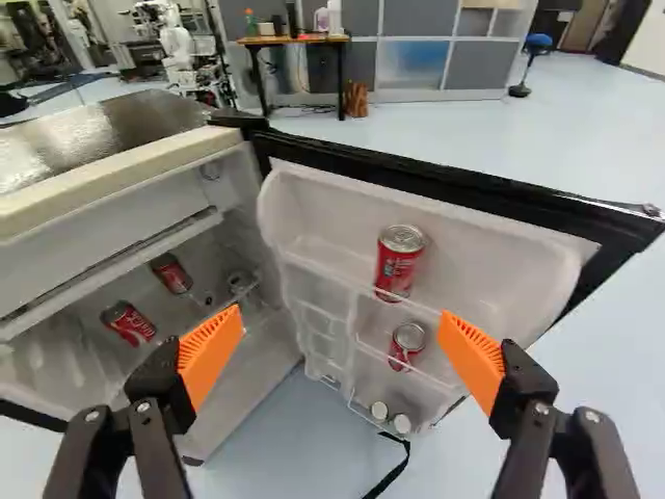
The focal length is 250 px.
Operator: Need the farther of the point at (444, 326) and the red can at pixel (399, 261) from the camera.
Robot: The red can at pixel (399, 261)
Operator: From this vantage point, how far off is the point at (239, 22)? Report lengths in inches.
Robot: 92.6 in
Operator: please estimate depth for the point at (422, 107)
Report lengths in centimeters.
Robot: 313.0 cm
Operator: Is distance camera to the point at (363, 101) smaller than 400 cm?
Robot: Yes
